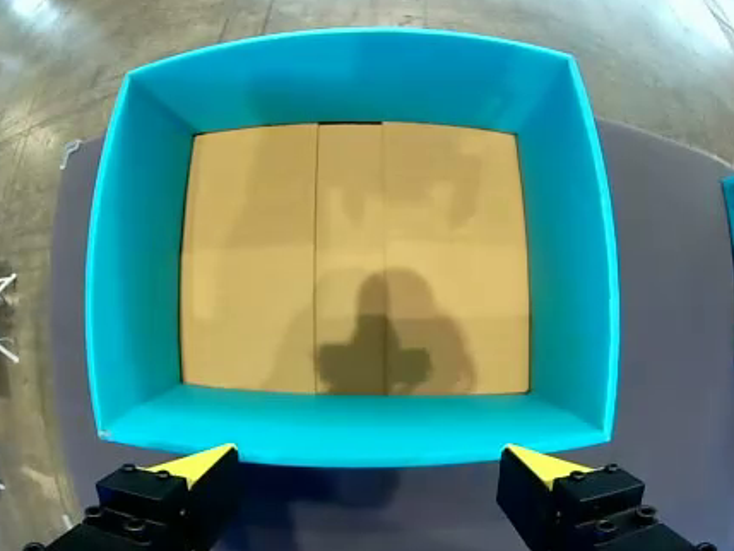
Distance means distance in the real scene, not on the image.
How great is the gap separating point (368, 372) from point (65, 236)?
43.0 centimetres

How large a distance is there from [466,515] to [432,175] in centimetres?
36.1

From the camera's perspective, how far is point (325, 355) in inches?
13.09

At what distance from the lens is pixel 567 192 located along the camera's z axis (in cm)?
25.8

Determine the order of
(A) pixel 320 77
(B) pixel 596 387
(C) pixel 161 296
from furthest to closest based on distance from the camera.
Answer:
(C) pixel 161 296 → (A) pixel 320 77 → (B) pixel 596 387

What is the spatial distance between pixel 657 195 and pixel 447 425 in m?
0.408

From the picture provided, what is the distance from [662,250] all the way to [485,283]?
0.265 metres

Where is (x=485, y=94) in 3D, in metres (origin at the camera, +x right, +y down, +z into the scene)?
(0.106, -0.168, 0.291)

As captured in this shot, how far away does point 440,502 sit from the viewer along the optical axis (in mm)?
319

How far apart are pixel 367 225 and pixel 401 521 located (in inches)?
12.16

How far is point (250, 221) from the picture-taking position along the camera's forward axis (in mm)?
346

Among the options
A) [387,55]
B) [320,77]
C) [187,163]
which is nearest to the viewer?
[387,55]

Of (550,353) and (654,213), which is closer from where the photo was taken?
(550,353)

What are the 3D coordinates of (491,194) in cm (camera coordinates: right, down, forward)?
(12.6, -8.5, 34.8)

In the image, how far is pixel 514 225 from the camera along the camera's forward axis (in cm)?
34.5

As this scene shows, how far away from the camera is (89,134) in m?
1.193

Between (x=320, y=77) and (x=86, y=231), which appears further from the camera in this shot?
(x=86, y=231)

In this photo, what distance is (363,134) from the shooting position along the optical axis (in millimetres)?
355

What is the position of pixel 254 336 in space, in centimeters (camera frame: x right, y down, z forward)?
(-10.9, 5.7, 33.5)

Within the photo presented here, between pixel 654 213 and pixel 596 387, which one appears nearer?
pixel 596 387

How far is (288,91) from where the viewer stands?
29.7cm

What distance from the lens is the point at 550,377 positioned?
0.934 feet

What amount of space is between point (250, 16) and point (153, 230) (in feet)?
5.091
